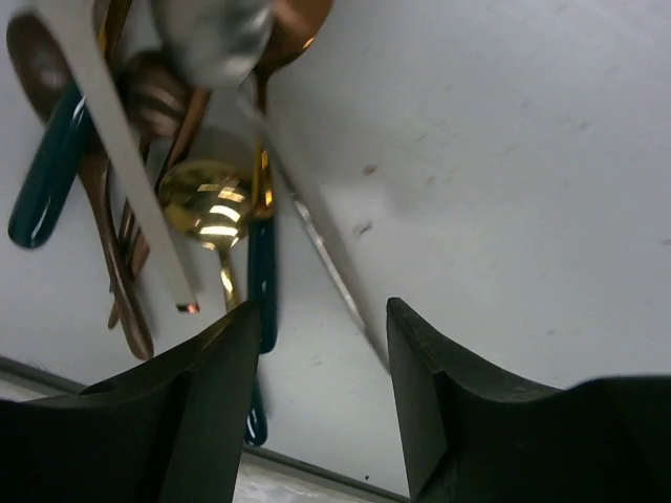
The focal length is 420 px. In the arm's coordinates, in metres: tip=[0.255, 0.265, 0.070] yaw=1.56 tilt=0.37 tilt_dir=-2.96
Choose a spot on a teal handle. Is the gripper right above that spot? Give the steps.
Teal handle: pixel (45, 189)
Going straight down, the gripper lands at: (332, 250)
Gap right in the image ~ -0.107 m
Gap up in the image ~ 0.037 m
Image right, in the arm's axes = (cos(yaw), sin(yaw)) = (cos(1.56), sin(1.56)) = (0.011, 1.000)
Image up, in the arm's axes = (-sin(yaw), cos(yaw)) = (-1.000, 0.011)
Move = gap right * image right + gap up * image up = -0.107 * (0.011, 1.000) + 0.037 * (-1.000, 0.011) = (-0.038, -0.107) m
Target = tip + move = (0.255, 0.265) + (-0.038, -0.107) = (0.217, 0.158) m
Length of the move = sqrt((-0.038)**2 + (-0.107)**2) = 0.114 m
Lined up (within 0.02 m)? 0.114 >= 0.02, so no
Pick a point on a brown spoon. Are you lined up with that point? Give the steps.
Brown spoon: pixel (38, 60)
Going straight down, the gripper lands at: (332, 250)
Gap right in the image ~ -0.097 m
Gap up in the image ~ 0.081 m
Image right, in the arm's axes = (cos(yaw), sin(yaw)) = (cos(1.56), sin(1.56)) = (0.011, 1.000)
Image up, in the arm's axes = (-sin(yaw), cos(yaw)) = (-1.000, 0.011)
Move = gap right * image right + gap up * image up = -0.097 * (0.011, 1.000) + 0.081 * (-1.000, 0.011) = (-0.082, -0.096) m
Target = tip + move = (0.255, 0.265) + (-0.082, -0.096) = (0.173, 0.169) m
Length of the move = sqrt((-0.082)**2 + (-0.096)**2) = 0.126 m
Lined up (within 0.02 m)? 0.126 >= 0.02, so no
